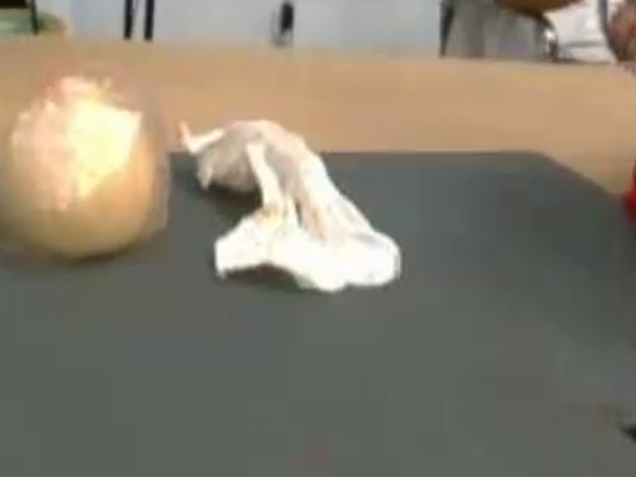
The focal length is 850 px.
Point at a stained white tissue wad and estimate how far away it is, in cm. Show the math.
Position in the image: (303, 231)
Opposite edges: (279, 126), (306, 286)
Size in pixels = √((306 − 279)² + (286 − 126)²) = 162 px
True size ≈ 8.6 cm
Depth = focal length × true size / size in pixels = 850 × 8.6 / 162 = 45.1 cm
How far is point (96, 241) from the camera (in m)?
0.395
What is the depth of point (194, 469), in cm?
29.6
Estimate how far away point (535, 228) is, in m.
0.529
